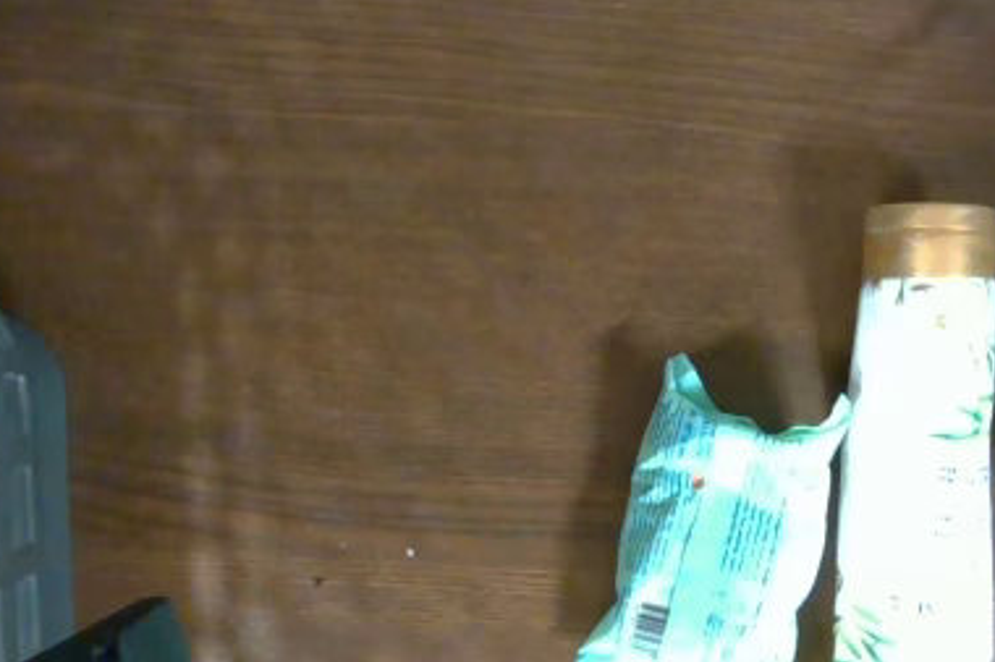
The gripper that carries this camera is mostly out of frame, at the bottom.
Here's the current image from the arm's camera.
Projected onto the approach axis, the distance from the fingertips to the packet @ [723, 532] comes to 0.176 m.
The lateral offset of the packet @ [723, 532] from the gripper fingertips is 0.041 m to the right.
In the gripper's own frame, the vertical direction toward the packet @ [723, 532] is down.
